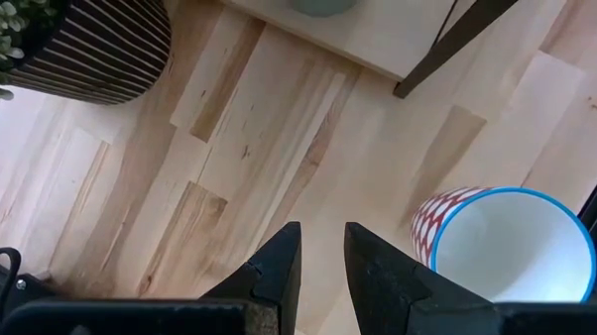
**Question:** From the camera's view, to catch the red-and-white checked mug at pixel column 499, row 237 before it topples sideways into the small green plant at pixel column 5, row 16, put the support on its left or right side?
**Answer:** left

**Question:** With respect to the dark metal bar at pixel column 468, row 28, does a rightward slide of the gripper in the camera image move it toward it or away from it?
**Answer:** toward it

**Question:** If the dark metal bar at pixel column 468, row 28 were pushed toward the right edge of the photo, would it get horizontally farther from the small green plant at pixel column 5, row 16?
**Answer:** yes

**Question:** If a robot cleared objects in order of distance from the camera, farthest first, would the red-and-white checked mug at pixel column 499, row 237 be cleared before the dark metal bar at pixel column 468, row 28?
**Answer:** yes

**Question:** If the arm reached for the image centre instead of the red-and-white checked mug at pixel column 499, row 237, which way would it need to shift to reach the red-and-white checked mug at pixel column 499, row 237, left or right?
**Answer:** right

